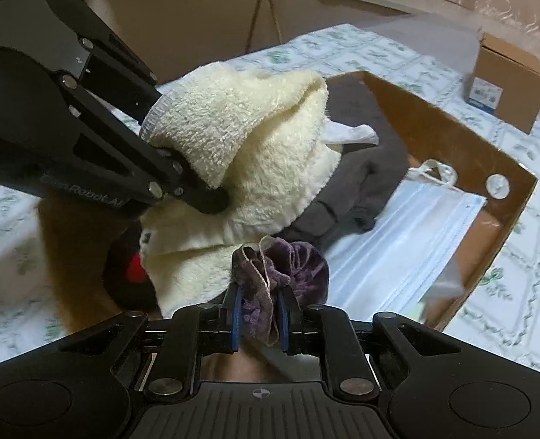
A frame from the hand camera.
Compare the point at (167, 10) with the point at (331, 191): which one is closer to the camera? The point at (331, 191).
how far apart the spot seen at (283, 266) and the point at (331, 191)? 6.7 centimeters.
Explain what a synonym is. A synonym is a word that means the same, or nearly the same, as another word.
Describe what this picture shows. A black robotic gripper is at a crumpled cream-coloured item over an open brown box containing dark fabric, a white and pale blue item and other things, on a speckled light surface.
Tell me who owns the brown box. Can't tell from the photo
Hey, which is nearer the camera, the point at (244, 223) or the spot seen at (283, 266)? The spot seen at (283, 266).
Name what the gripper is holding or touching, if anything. A crumpled cream-coloured piece of material
